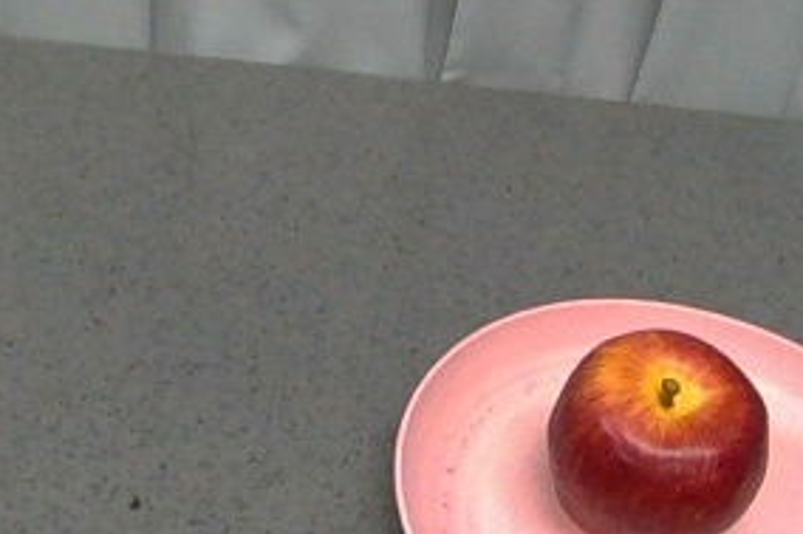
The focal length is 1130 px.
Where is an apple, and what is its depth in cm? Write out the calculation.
Position in the image: (660, 422)
Edges: (558, 396), (753, 493)
Size in the image = √((753 − 558)² + (493 − 396)²) = 218 px
True size ≈ 7.4 cm
Depth = focal length × true size / size in the image = 1130 × 7.4 / 218 = 38.4 cm
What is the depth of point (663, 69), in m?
0.73
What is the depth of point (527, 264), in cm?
59.5
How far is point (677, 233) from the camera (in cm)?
62.8
